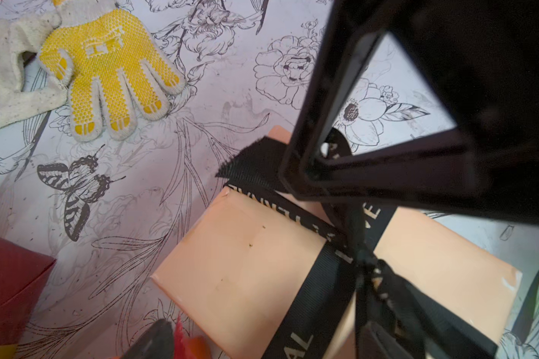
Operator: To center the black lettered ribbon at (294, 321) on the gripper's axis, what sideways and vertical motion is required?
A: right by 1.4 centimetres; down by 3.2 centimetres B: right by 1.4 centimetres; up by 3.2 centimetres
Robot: A: right by 1.4 centimetres; down by 3.2 centimetres
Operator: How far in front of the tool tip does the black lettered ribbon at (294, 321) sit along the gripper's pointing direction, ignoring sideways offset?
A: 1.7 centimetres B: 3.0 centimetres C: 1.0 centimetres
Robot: B: 3.0 centimetres
